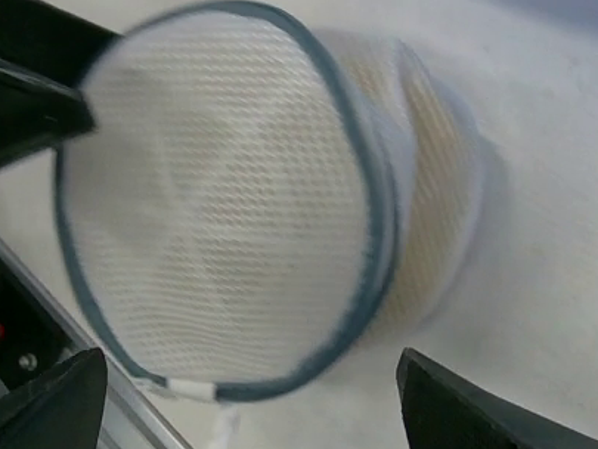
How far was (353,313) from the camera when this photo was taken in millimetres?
219

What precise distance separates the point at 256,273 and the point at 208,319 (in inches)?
1.24

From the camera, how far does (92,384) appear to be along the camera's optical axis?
0.136 meters

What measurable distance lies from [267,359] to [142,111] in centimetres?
11.2

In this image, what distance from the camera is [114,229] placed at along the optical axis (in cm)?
24.9

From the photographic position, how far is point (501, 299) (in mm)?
302

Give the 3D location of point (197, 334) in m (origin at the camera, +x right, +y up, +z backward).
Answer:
(-0.044, -0.047, -0.242)

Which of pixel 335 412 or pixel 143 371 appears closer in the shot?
pixel 143 371

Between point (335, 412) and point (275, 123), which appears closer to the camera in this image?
point (275, 123)

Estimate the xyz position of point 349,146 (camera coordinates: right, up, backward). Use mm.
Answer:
(17, 27, -207)

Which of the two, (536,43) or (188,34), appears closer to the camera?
(188,34)

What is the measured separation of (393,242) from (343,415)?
5.89 inches

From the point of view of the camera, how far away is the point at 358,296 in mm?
217

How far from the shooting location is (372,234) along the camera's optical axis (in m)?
0.212

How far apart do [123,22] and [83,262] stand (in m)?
0.271

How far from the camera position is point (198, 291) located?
237 mm

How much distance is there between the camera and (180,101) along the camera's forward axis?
8.96 inches
